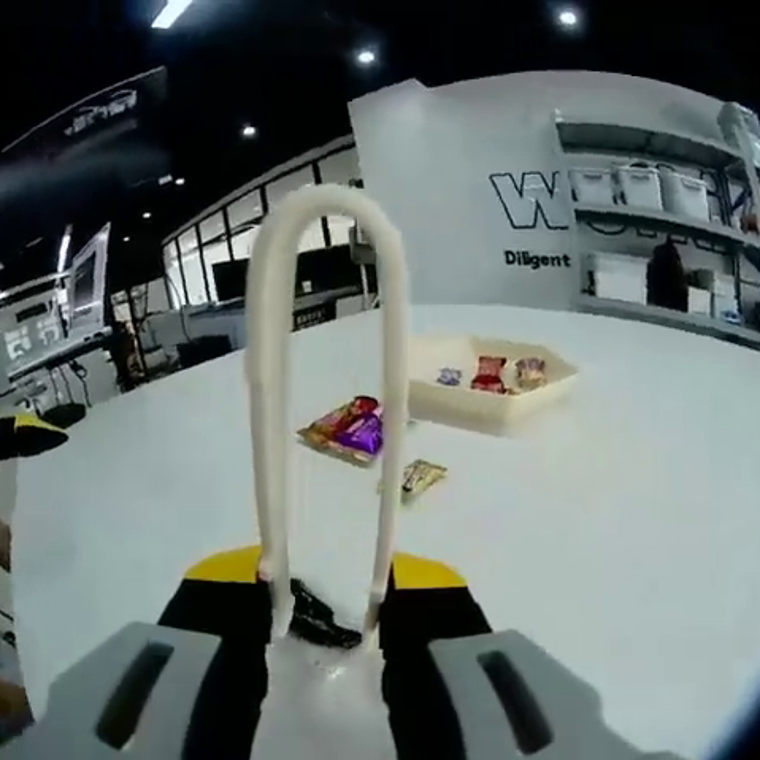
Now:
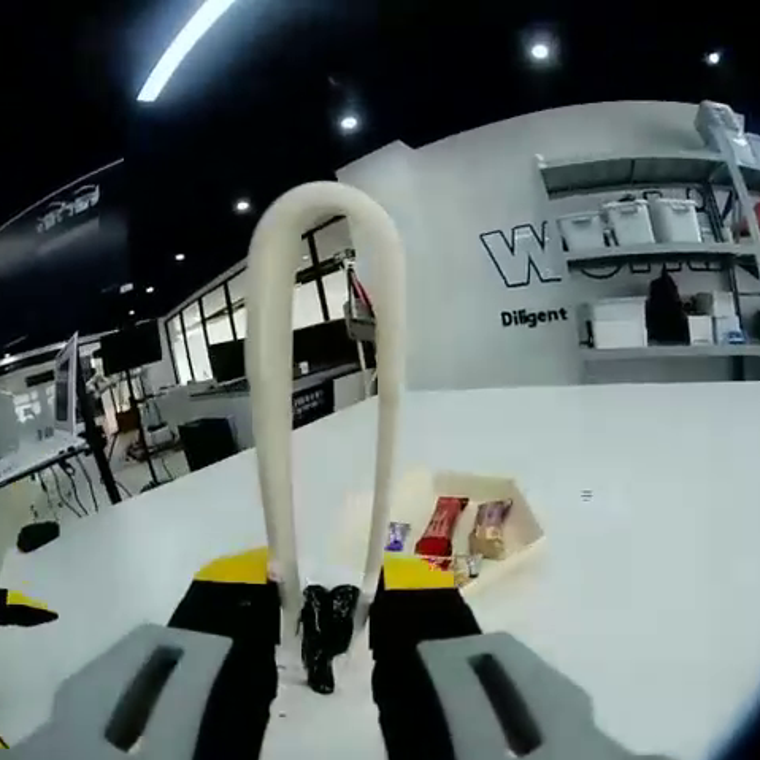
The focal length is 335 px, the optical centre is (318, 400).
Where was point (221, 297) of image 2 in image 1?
[219, 223]
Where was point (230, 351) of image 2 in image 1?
[228, 270]
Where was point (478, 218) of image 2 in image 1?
[488, 160]
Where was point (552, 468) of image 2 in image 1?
[567, 354]
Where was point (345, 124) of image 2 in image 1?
[361, 58]
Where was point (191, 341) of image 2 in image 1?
[186, 266]
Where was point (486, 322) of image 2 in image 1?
[489, 258]
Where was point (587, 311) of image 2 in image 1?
[591, 262]
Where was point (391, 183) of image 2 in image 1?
[403, 118]
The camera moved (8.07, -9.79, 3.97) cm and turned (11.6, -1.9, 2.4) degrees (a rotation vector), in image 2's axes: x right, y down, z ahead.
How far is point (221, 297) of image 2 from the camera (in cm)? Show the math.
Same point in image 1: (219, 223)
Lens distortion: too large to triangulate
Estimated depth ≈ 483.7 cm
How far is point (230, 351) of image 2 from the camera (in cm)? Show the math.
Same point in image 1: (228, 270)
Lens distortion: too large to triangulate
Estimated depth ≈ 272.4 cm
